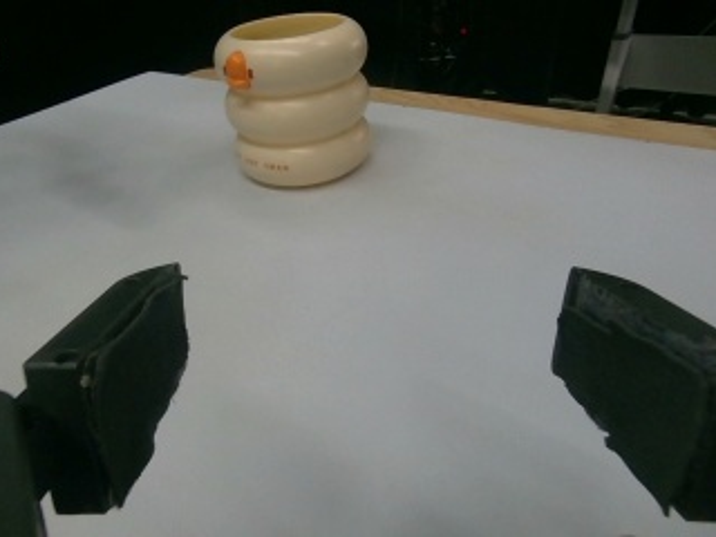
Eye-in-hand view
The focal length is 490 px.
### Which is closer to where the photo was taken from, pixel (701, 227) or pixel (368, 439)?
pixel (368, 439)

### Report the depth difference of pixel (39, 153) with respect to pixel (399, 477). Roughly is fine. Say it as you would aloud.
twenty-seven centimetres

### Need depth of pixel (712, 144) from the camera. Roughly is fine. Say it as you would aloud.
forty centimetres

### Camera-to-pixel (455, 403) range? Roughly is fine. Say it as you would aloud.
nineteen centimetres

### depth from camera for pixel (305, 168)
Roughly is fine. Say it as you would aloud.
thirty-three centimetres

